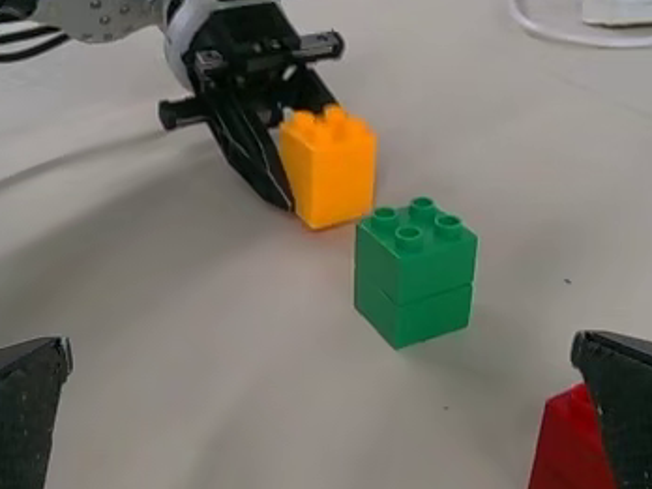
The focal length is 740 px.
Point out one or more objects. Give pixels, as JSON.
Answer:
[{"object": "red cube", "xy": [583, 480]}]

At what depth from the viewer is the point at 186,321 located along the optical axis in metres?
0.278

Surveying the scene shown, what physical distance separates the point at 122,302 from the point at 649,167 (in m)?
0.265

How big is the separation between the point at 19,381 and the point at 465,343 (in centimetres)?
20.2

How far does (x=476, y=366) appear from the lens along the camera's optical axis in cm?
25.2

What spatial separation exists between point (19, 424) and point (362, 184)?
261 mm

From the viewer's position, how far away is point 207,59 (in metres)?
0.355

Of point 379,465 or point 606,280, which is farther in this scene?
point 606,280

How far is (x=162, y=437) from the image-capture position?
22.5 cm

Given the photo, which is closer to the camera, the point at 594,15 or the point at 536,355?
the point at 536,355

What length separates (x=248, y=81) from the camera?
0.364 meters

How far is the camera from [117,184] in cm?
37.8

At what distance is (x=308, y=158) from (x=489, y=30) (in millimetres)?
331

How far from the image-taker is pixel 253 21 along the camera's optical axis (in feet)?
1.191

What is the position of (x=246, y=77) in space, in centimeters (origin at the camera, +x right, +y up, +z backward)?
(-3.9, 8.0, -36.1)

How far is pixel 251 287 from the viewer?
0.296 meters

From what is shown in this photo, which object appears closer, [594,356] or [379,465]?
[594,356]

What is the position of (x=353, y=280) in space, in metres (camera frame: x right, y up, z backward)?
(0.011, -0.015, -0.300)
